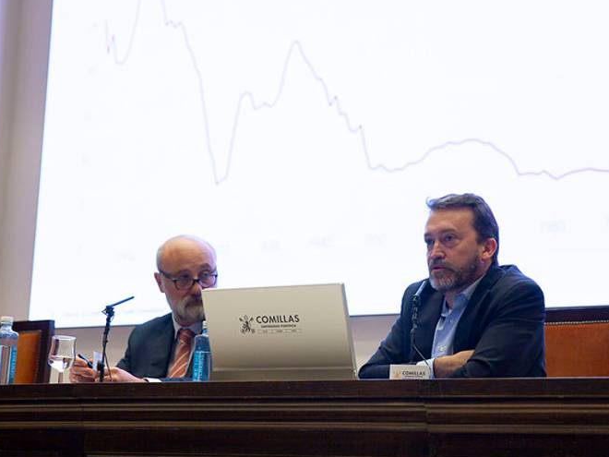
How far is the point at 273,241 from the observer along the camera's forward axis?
3.75 metres

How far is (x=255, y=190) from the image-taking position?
3.82 meters

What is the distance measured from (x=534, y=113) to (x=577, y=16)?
0.34m

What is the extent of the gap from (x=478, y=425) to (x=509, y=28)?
2.04m

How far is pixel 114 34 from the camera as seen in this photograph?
14.1ft

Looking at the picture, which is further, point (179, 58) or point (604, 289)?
point (179, 58)

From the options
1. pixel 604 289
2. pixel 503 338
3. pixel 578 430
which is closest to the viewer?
pixel 578 430

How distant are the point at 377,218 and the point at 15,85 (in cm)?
200

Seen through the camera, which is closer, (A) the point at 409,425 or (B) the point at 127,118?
(A) the point at 409,425

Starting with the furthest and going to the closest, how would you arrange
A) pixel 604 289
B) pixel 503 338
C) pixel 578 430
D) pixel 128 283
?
pixel 128 283 → pixel 604 289 → pixel 503 338 → pixel 578 430

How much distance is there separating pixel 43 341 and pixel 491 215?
1.55m

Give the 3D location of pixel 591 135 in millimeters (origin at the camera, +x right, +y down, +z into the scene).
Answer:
(912, -297, 3237)

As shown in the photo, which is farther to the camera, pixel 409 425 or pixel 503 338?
pixel 503 338

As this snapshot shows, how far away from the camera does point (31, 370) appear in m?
3.40

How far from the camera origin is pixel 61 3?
4502 millimetres

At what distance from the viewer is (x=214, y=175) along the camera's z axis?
12.9 ft

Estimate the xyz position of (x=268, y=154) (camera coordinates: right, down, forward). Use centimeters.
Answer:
(-14, -28, 383)

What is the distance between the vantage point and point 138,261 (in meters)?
4.03

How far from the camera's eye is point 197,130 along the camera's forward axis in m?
4.00

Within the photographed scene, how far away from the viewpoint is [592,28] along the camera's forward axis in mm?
3285

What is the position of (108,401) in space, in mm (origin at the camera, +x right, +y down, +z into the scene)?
(-397, 349, 2076)

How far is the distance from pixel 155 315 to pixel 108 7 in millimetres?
1344

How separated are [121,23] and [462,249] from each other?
2.14m
